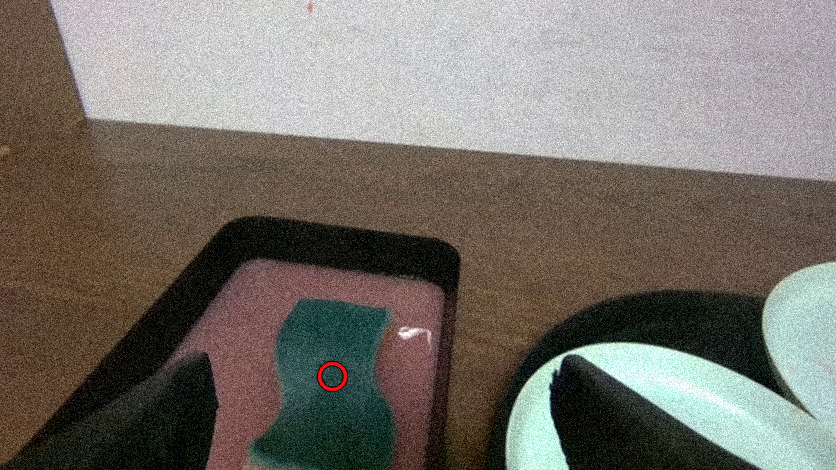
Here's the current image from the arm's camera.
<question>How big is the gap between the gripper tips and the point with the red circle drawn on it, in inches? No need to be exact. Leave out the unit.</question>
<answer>7</answer>
